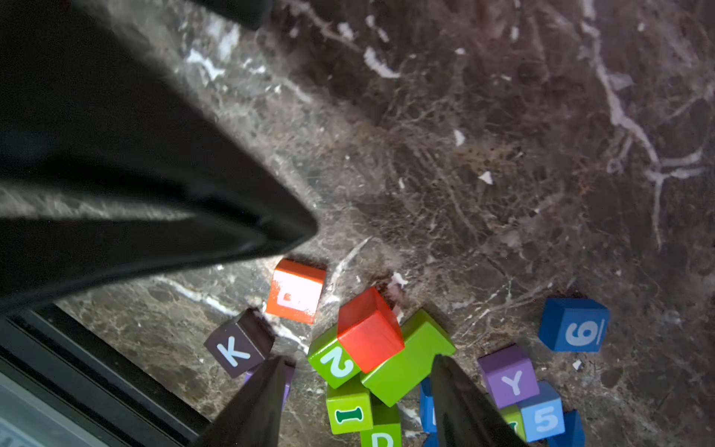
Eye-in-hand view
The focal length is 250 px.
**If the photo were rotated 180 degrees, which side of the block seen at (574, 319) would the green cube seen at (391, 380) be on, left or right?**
Right

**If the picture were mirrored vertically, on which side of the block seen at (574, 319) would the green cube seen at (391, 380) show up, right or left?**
Left

